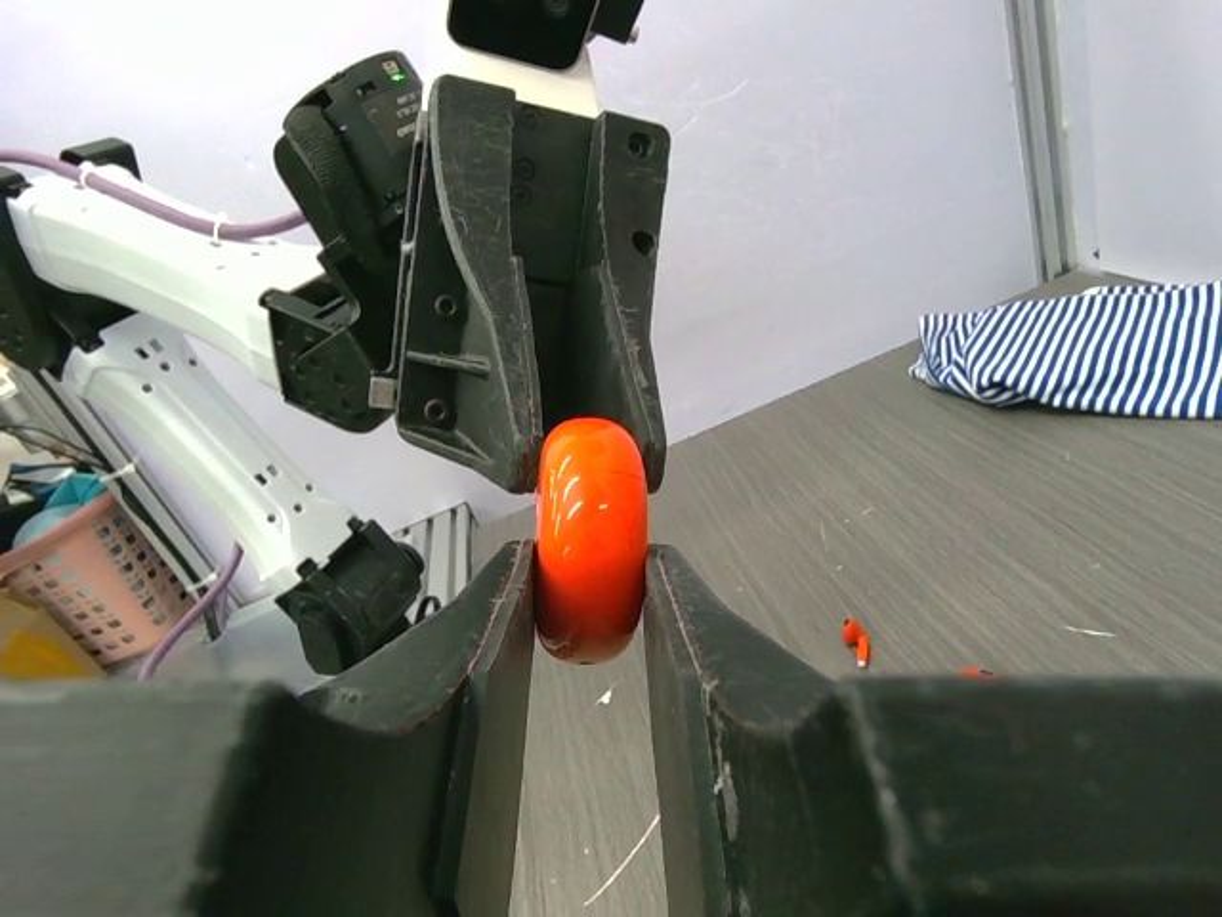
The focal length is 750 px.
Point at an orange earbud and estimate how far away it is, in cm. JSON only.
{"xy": [592, 501], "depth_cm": 13.1}
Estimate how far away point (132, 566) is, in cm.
80.4
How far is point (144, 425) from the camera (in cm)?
46.2
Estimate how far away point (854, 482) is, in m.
0.615
